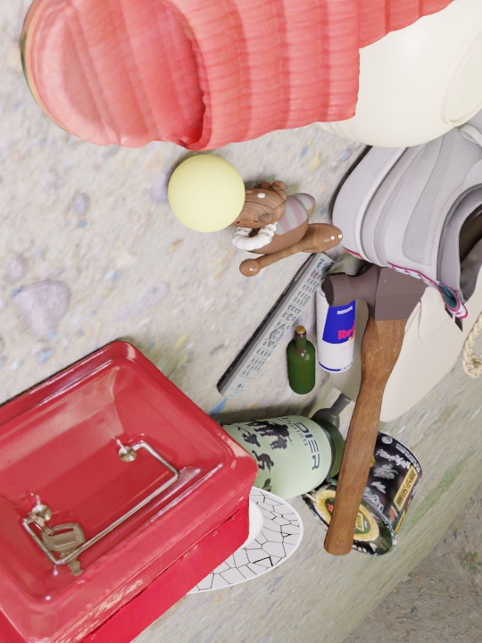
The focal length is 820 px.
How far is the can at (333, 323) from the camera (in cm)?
69.3
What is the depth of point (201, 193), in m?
0.41
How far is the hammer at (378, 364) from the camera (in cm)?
71.0
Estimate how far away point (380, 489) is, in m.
1.00
